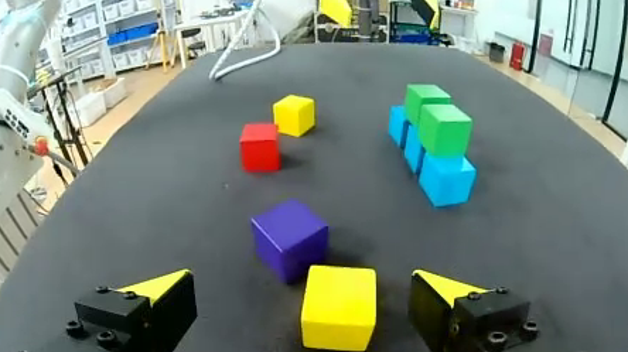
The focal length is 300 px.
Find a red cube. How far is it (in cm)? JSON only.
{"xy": [258, 139], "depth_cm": 23.1}
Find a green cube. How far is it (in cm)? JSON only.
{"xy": [443, 125], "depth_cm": 18.9}
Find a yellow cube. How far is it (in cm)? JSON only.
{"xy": [340, 294], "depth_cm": 11.6}
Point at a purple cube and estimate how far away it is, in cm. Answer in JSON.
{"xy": [290, 233], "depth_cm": 14.7}
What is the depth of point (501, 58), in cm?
372.9
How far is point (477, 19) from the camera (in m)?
3.890
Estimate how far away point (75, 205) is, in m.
0.210
